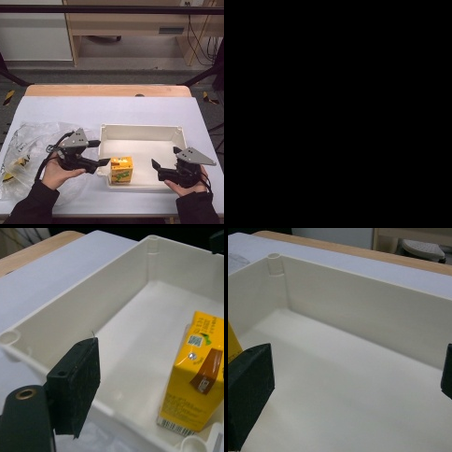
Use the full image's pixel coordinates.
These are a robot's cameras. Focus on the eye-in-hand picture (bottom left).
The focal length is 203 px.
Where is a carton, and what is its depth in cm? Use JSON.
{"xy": [197, 377], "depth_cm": 14.5}
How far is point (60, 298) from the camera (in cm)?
21.7
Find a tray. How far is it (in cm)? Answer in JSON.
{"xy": [83, 307], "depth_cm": 25.3}
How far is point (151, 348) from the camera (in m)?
0.28
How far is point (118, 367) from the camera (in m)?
0.26
